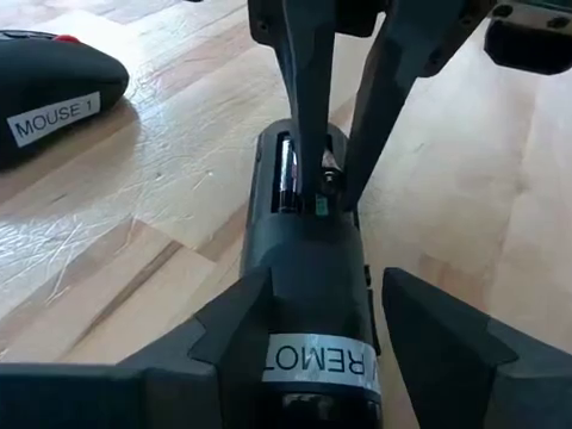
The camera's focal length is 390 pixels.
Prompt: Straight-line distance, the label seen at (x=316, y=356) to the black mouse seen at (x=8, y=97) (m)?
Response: 0.156

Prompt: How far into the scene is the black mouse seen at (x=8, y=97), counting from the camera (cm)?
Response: 15.5

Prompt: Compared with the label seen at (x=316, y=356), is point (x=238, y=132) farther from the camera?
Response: yes

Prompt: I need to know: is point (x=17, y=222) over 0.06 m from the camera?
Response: yes

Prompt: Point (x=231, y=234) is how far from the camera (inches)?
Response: 5.9

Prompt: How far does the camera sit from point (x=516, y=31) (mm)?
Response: 148

